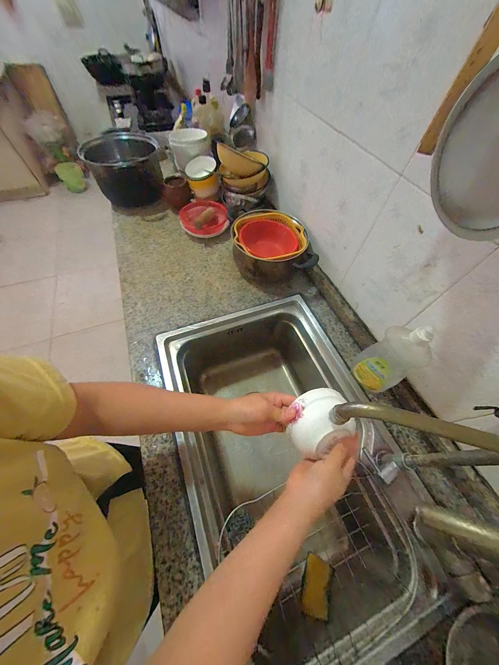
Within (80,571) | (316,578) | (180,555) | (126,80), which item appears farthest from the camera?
(126,80)

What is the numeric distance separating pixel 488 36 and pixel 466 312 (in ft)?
1.096

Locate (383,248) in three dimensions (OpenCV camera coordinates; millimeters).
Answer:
(286, -178, 476)

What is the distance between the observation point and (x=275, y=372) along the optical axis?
2.721ft

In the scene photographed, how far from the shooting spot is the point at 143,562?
0.349m

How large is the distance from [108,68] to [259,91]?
68.42 inches

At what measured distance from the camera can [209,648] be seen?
0.675 ft

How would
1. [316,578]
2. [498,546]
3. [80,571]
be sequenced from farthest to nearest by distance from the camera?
1. [316,578]
2. [80,571]
3. [498,546]

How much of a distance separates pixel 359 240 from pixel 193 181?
2.279 ft

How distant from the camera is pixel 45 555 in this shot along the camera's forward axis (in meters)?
0.207

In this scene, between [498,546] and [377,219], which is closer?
[498,546]

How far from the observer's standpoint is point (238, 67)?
81.9cm

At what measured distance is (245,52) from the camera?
0.747 m

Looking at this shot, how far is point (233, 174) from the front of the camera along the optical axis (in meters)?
0.755

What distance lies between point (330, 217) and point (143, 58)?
1989 mm

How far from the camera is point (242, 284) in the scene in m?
0.734

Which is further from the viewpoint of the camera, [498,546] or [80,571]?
[80,571]

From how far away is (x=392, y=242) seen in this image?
1.483ft

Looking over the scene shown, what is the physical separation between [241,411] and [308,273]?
20.83 inches

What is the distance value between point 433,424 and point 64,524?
398 mm

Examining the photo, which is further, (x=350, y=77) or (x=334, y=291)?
(x=334, y=291)

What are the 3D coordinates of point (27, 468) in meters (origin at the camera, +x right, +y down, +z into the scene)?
(-0.214, 0.131, 0.216)

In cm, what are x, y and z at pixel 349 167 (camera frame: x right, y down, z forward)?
(21.9, -36.2, 49.2)
